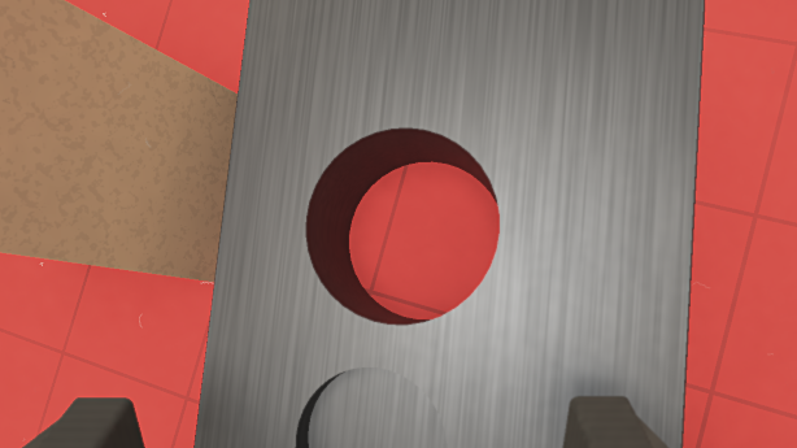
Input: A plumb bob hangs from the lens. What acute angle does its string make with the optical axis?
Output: 15°
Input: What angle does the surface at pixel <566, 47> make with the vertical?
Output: 90°
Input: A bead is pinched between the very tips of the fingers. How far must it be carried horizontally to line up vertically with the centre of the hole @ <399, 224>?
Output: 4 centimetres
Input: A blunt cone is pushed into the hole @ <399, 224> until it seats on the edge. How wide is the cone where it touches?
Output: 4 centimetres
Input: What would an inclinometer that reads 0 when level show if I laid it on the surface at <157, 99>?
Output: 73°
